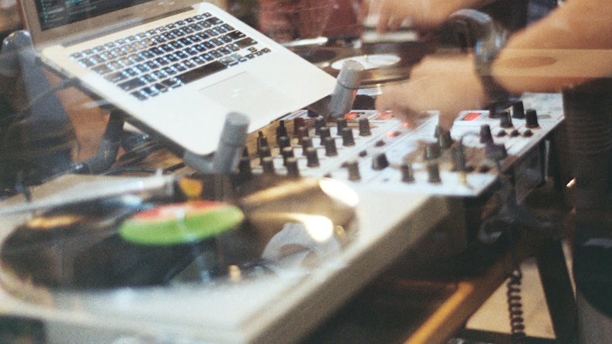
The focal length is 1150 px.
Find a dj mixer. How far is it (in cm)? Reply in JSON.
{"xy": [406, 147], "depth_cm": 126.7}
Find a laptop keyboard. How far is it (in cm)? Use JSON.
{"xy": [169, 54], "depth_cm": 133.9}
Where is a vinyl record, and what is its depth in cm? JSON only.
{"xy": [372, 59], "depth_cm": 142.1}
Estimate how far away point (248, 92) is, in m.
1.356
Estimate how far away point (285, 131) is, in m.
1.336
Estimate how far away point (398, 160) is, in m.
1.248
